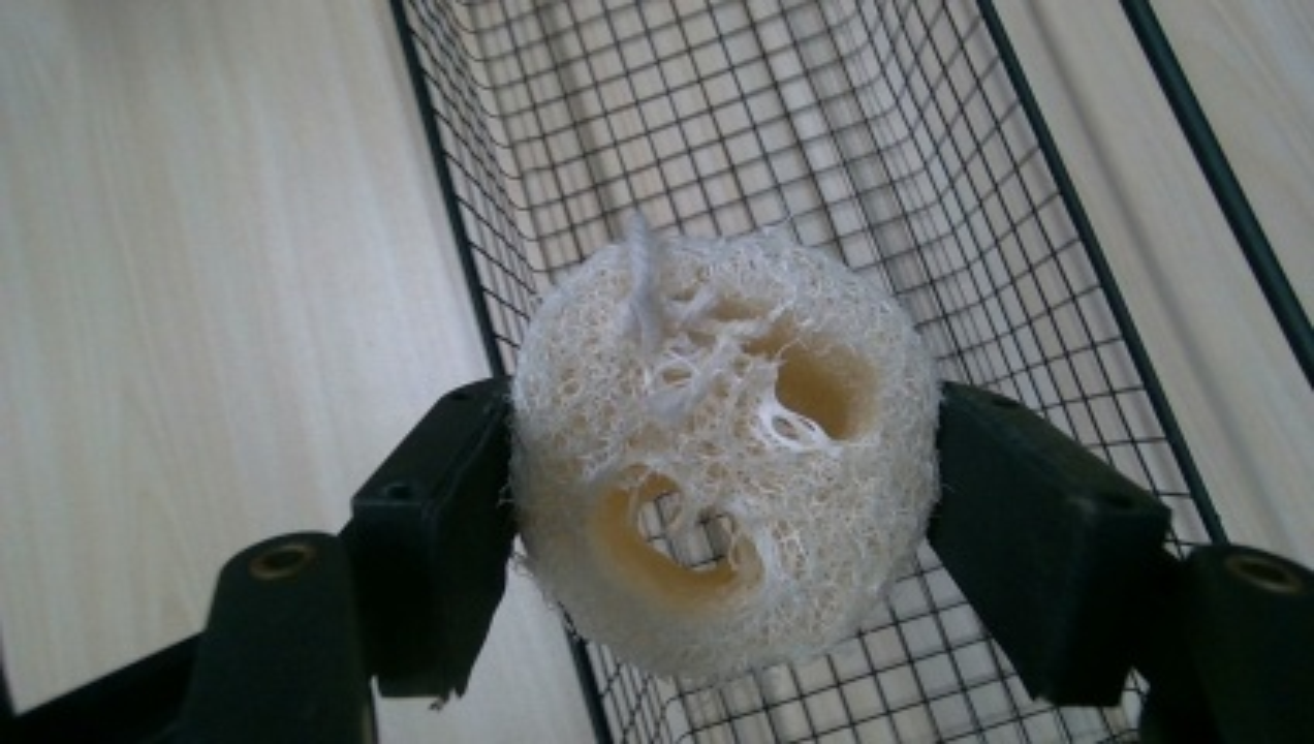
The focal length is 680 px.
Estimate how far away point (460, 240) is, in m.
0.173
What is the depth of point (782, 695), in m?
0.227
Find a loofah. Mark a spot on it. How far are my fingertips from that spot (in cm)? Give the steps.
Where the fingertips would meet: pixel (709, 411), depth: about 11.2 cm
Loofah: pixel (726, 392), depth: about 7.6 cm
Ahead = object depth - fingertip depth = 7.6 - 11.2 = -3.6 cm
Right of the fingertips: about -0.1 cm
Down from the fingertips: about -0.4 cm
Total distance = sqrt(ahead^2 + right^2 + down^2) = sqrt((-3.6)^2 + (-0.1)^2 + (-0.4)^2) = 3.6 cm
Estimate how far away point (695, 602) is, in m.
0.078
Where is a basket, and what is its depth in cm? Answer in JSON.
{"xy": [832, 119], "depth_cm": 24.9}
